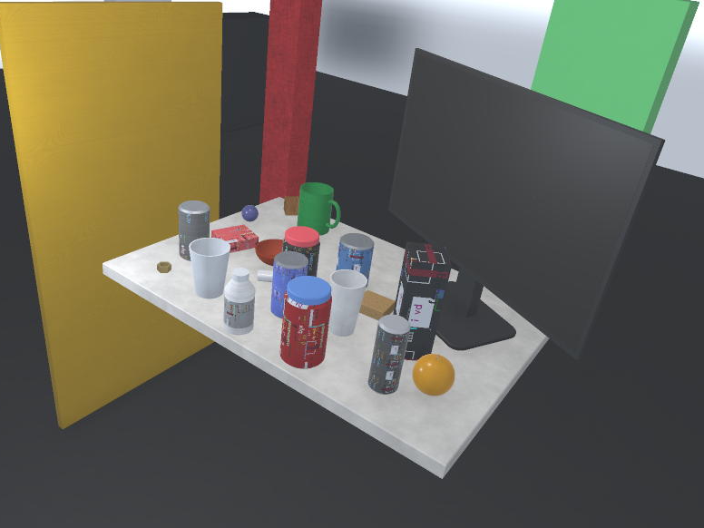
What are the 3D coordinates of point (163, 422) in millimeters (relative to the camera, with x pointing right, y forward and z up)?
(-557, 1754, -469)

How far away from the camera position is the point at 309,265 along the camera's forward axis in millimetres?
1199

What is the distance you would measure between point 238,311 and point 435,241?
45.6 centimetres

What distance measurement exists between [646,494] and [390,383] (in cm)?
119.4

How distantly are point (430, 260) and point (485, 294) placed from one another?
391 millimetres

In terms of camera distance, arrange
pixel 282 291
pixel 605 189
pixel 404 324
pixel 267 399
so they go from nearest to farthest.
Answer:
pixel 605 189, pixel 404 324, pixel 282 291, pixel 267 399

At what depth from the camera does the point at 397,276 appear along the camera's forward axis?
137.4 cm

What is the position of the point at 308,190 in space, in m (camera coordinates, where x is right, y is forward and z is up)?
(-0.111, 1.524, 0.190)

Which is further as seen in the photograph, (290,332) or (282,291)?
(282,291)

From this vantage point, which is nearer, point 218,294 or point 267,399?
point 218,294

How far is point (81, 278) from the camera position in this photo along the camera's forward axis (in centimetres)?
154.4

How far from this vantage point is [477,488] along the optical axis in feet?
5.526

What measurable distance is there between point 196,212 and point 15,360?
1.075m

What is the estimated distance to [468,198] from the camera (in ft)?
3.819

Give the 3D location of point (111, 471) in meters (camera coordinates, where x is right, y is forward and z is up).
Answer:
(-0.643, 1.579, -0.553)

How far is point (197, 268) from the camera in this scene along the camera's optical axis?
115.7cm

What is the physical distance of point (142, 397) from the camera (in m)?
1.831

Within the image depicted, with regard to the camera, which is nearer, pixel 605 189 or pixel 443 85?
pixel 605 189

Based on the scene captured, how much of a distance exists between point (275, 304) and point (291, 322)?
0.168m

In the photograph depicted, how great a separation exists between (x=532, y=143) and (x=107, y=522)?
1.307 metres

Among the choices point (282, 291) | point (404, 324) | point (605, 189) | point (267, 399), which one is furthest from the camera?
point (267, 399)

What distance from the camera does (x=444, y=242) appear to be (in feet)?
4.100

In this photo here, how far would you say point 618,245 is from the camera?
0.882m
